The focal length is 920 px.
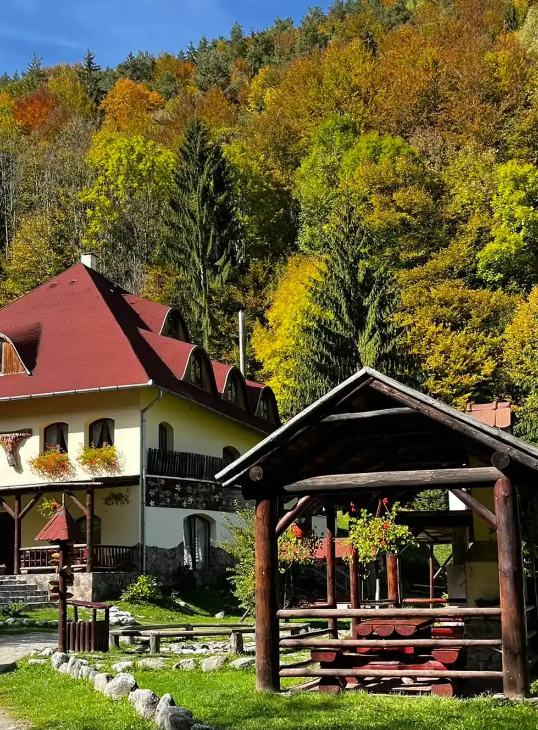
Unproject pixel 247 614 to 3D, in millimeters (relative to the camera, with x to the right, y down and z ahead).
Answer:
(-581, 6607, 24004)

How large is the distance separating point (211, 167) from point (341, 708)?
4606 centimetres

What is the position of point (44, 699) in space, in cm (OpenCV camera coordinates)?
(-274, 410, 1101)

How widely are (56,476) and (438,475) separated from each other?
22450 millimetres

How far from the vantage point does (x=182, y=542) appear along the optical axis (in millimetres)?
31200

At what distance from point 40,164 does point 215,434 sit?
3257cm

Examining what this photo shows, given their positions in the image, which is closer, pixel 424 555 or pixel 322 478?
pixel 322 478

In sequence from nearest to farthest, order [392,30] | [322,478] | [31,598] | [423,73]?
[322,478] → [31,598] → [423,73] → [392,30]

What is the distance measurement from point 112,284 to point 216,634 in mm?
24098

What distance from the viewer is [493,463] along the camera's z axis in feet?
33.6

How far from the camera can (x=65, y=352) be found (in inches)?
1295

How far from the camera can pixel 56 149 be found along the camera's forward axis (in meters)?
61.9

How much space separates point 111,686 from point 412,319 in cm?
2909

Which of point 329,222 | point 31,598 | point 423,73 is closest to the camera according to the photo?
point 31,598

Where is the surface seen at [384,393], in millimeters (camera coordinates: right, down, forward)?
(1379, 338, 11033)

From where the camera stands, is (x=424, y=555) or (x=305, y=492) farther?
(x=424, y=555)

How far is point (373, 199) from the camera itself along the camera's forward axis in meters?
44.6

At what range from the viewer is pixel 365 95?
185 ft

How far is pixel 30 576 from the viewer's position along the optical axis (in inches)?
1084

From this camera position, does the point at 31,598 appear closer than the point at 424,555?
Yes

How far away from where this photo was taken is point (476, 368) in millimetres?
37702

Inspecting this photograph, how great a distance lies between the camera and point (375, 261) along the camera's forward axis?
38.7 m

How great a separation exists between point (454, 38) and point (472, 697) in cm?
5011
